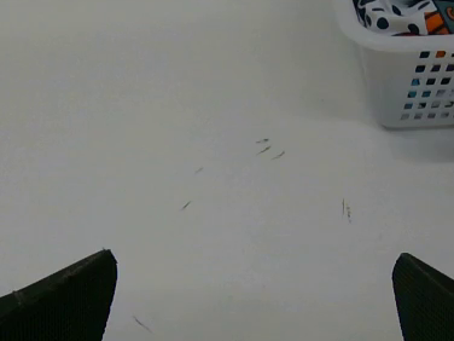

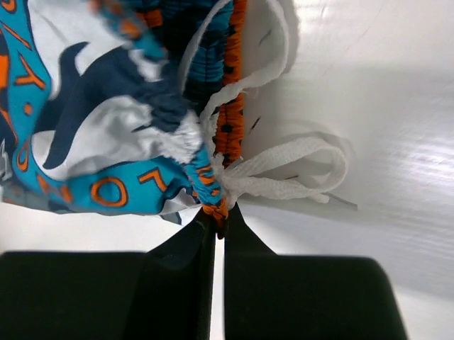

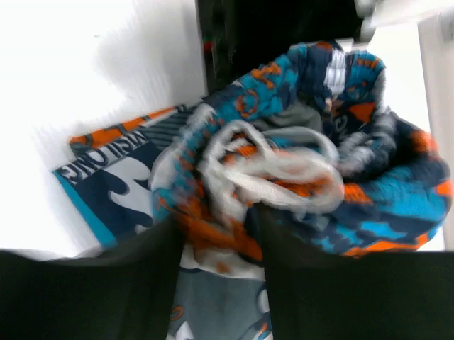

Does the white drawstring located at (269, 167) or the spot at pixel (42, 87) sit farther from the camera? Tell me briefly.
The spot at pixel (42, 87) is more distant.
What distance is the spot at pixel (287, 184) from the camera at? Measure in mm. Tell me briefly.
Looks like 125 millimetres.
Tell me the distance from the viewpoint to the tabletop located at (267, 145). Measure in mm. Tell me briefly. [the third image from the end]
387 millimetres or so.
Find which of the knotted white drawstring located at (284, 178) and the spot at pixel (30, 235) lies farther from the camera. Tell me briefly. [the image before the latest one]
Looks like the spot at pixel (30, 235).
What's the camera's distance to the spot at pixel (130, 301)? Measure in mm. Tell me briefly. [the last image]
Close to 62 millimetres.
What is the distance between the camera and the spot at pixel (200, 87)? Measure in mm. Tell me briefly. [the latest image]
I'd say 258 millimetres.
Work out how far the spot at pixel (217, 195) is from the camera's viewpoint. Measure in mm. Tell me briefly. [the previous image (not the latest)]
I'd estimate 119 millimetres.
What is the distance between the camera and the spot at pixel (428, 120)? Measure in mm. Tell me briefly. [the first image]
Roughly 368 millimetres from the viewpoint.
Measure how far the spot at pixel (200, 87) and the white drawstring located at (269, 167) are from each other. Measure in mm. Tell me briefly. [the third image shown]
roughly 160 millimetres
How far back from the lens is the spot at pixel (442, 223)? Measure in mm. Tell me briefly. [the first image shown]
Around 313 millimetres.
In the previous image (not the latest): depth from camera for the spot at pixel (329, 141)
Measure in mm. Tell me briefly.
114 millimetres or so.
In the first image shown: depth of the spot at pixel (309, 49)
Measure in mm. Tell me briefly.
475 millimetres from the camera.
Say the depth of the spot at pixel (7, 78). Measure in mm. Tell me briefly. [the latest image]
Estimated at 194 millimetres.
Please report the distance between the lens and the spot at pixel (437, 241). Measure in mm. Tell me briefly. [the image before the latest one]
Maybe 116 millimetres.
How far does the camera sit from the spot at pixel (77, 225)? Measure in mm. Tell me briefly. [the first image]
Looks like 353 millimetres.
